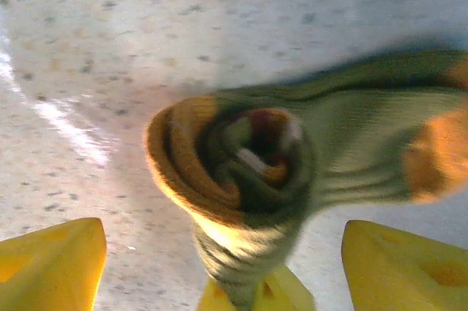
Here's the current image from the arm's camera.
how much do we translate the arm in the plane perpendicular to the gripper's axis to target the olive sock located at (244, 168)
0.006 m right; 0.011 m up
Distance from the jaw tips to the olive sock located at (244, 168) along the approach axis?
A: 0.031 m B: 0.017 m
B
